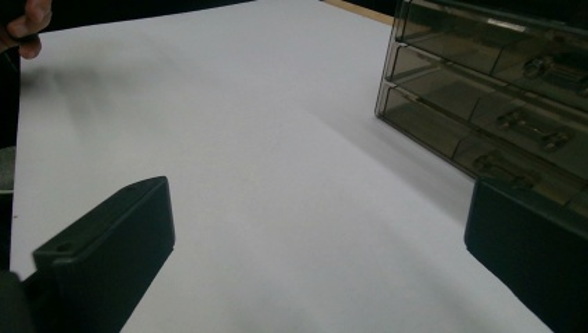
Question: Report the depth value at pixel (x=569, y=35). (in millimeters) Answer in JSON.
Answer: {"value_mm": 149}

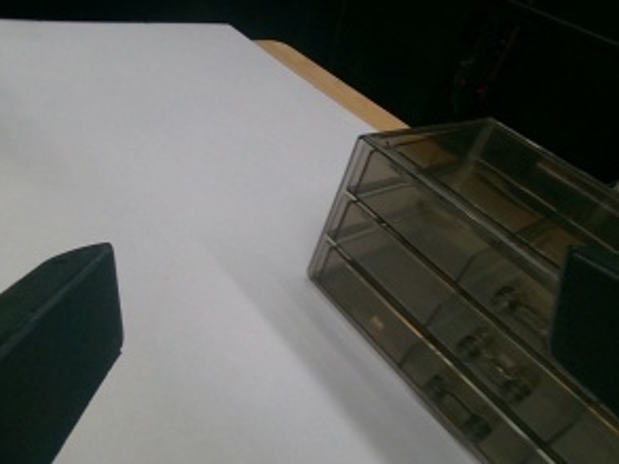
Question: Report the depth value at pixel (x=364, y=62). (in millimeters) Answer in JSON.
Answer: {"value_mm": 1734}

